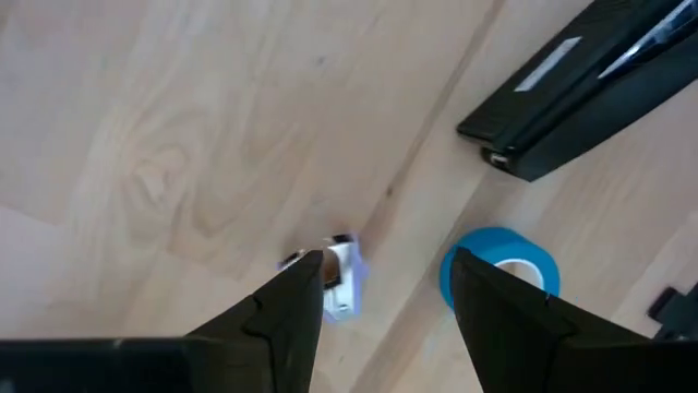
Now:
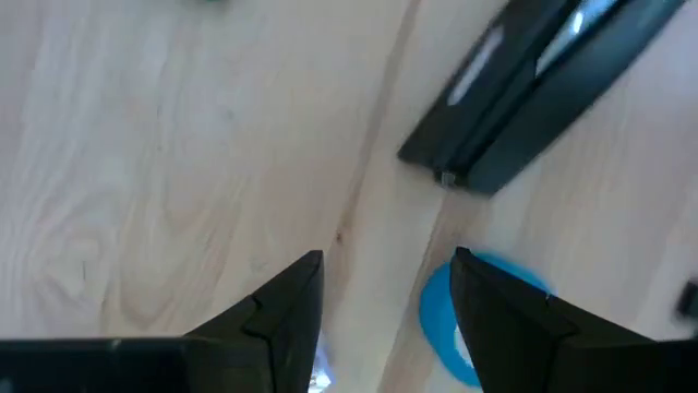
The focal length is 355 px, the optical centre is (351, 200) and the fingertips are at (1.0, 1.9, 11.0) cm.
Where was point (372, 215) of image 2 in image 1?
[422, 177]
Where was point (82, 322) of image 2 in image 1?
[157, 220]
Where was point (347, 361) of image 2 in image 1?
[372, 296]
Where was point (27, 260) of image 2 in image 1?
[120, 158]
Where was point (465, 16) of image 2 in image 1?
[551, 10]
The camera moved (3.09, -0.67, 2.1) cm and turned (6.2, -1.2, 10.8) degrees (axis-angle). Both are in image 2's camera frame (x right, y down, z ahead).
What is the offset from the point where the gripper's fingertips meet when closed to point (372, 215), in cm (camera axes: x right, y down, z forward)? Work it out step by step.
In image 1: (422, 177)
Lens distortion: small
Corrected for the turn = (422, 177) rotated by (-6.2, 1.2, -10.8) degrees = (428, 202)
Shift in x = 428 - 372 = 56 px
Pixels from centre = 428 - 351 = 77 px
Depth = (focal length * move right - pixels from centre * move ahead) / shift = (355 * 3.09 - 77 * 2.1) / 56 = (1096.95 - 161.7) / 56 = 935.25 / 56 = 16.7 cm
Right of the camera = (x - centre x) * depth / focal length = (372 - 351) * 16.7 / 355 = 1.0 cm
Down from the camera = (y - centre y) * depth / focal length = (215 - 200) * 16.7 / 355 = 0.7 cm
Offset = (right, down, depth) - fingertips = (1.0, 0.7, 16.7) - (1.0, 1.9, 11.0) = (0.0, -1.2, 5.7) cm
Between the fingers? no
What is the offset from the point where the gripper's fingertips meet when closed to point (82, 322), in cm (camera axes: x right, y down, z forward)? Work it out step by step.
In image 1: (157, 220)
Lens distortion: small
Corrected for the turn = (157, 220) rotated by (-6.2, 1.2, -10.8) degrees = (174, 294)
Shift in x = 174 - 82 = 92 px
Pixels from centre = 174 - 351 = -177 px
Depth = (focal length * move right - pixels from centre * move ahead) / shift = (355 * 3.09 - (-177) * 2.1) / 92 = (1096.95 - (-371.7)) / 92 = 1468.65 / 92 = 16.0 cm
Right of the camera: about -12.3 cm
Down from the camera: about 5.6 cm
Offset = (right, down, depth) - fingertips = (-12.3, 5.6, 16.0) - (1.0, 1.9, 11.0) = (-13.3, 3.7, 5.0) cm
Between the fingers? no
